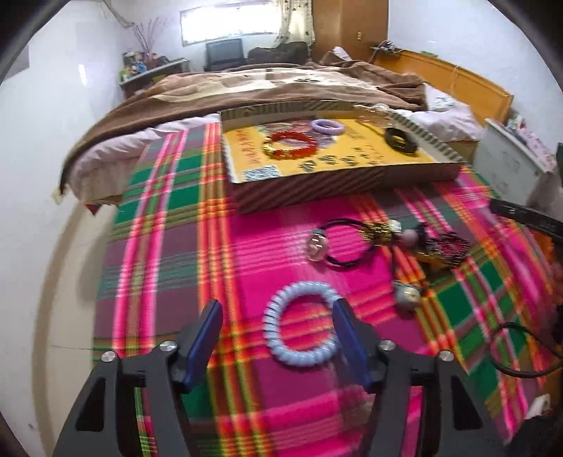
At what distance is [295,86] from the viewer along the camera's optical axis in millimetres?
728

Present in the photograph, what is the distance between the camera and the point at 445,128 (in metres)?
0.624

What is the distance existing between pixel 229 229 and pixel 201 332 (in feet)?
0.361

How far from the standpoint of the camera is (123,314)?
0.130 metres

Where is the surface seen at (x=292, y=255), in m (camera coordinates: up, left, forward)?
(-0.007, -0.010, 0.164)

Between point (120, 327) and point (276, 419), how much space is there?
0.129 meters

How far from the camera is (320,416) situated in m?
0.093

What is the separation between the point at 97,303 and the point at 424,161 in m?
0.442

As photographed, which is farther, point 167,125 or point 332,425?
point 167,125

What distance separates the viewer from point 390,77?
997 mm

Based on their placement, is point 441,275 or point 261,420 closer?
point 261,420

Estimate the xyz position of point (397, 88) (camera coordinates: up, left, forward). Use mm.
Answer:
(901, -673, 849)

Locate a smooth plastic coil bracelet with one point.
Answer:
[303,334]

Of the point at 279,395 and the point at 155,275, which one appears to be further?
the point at 155,275

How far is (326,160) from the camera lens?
240 mm

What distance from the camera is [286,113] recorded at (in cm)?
32.9

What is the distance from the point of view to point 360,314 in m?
0.132
